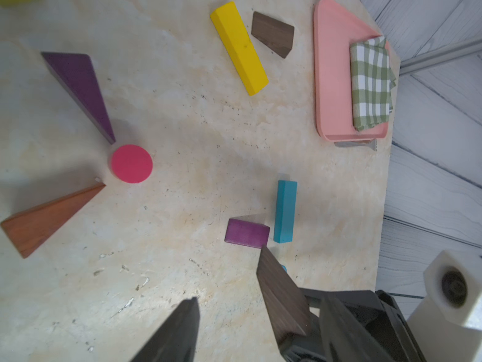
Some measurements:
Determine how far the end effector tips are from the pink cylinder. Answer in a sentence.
The gap is 14.3 centimetres.

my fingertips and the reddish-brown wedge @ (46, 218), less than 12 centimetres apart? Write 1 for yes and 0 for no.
0

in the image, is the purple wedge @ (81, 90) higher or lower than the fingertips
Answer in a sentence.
The purple wedge @ (81, 90) is higher in the image.

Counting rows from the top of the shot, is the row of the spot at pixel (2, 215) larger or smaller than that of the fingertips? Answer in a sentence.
The row number is smaller for the spot at pixel (2, 215).

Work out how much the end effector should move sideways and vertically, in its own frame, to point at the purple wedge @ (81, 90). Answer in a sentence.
Go 12.4 centimetres left and 7.9 centimetres up.

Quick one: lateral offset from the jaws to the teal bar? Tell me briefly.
Approximately 4.8 centimetres right.

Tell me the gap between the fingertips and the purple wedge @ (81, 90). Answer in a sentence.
The purple wedge @ (81, 90) is 17.8 centimetres away.

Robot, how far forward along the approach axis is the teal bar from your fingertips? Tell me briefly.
20.7 centimetres in the pointing direction.

